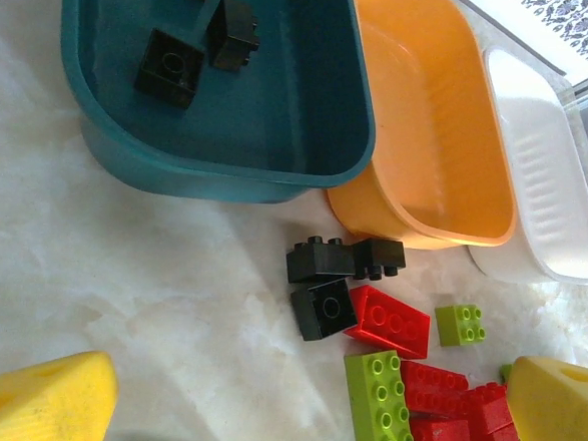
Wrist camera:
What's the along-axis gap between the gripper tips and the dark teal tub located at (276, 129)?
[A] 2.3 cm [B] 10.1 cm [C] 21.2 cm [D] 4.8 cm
C

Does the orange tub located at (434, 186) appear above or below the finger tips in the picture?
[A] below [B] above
B

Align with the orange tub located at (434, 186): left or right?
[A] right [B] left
A

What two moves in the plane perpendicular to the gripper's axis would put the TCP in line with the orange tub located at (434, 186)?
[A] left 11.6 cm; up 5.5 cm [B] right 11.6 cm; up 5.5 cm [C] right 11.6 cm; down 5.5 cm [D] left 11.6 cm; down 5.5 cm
C

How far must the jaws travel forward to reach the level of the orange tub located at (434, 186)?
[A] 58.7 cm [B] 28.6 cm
B

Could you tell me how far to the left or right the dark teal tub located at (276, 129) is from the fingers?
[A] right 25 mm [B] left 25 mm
B

